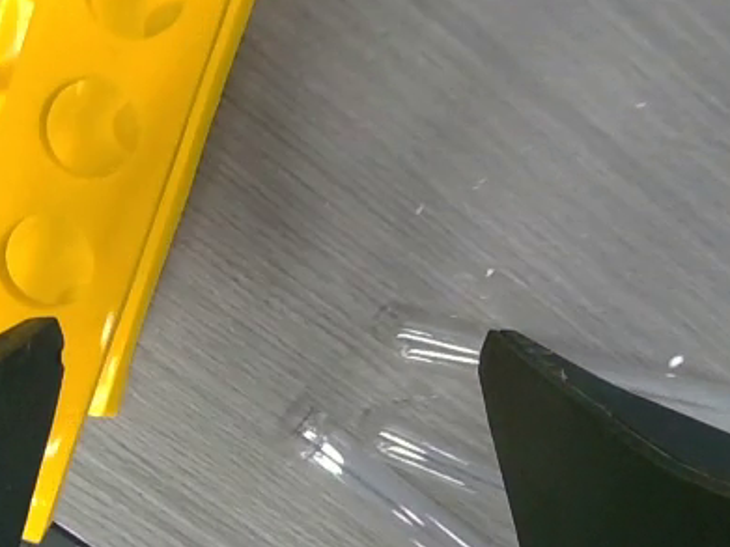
[request] what's the real distance pixel (435, 497) to pixel (62, 366)
Report lengths in m. Round it.
[reply] 0.17 metres
[request] Quick one: depth of pixel (435, 497) (m)? Round it.
[reply] 0.28 metres
[request] What distance separates pixel (191, 402) from the camera (m)? Round it.
[reply] 0.26 metres
